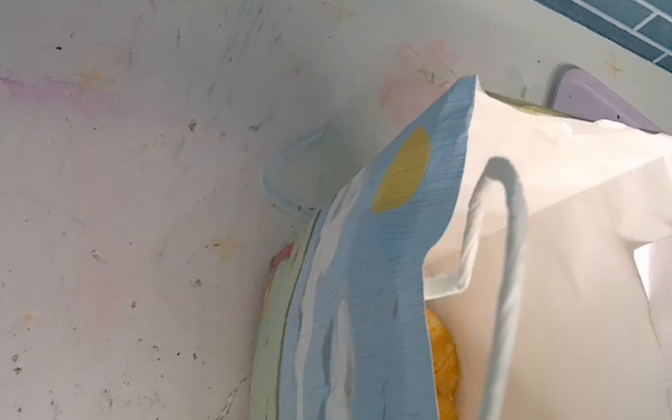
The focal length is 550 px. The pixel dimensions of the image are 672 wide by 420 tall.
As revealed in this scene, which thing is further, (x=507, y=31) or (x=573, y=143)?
(x=507, y=31)

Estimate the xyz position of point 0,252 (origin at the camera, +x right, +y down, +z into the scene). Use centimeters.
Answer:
(-18.6, 2.1, 37.2)

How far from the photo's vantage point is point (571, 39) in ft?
1.838

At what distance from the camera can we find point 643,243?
21.4cm

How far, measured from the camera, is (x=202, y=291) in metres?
0.393

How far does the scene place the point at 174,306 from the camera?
0.387 metres

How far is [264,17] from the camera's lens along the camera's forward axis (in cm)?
46.8

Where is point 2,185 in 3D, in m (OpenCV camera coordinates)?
(-0.192, -0.016, 0.383)

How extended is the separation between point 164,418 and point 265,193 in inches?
5.84

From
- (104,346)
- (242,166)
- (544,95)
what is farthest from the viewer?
(544,95)

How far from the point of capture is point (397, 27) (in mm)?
499

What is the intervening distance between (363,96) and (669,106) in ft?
1.300

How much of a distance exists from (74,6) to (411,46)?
254mm

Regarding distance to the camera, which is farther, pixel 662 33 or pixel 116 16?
pixel 662 33

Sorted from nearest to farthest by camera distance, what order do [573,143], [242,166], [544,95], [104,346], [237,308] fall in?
[573,143], [104,346], [237,308], [242,166], [544,95]

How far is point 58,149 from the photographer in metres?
0.397

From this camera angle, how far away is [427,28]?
50.6 centimetres

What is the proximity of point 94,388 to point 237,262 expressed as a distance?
0.337 ft

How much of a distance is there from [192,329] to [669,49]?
60.4cm

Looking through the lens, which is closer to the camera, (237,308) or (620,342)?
(620,342)

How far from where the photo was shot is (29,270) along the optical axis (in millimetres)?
373

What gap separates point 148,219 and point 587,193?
0.285 m

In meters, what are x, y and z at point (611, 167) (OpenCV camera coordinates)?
(0.118, -0.016, 0.216)
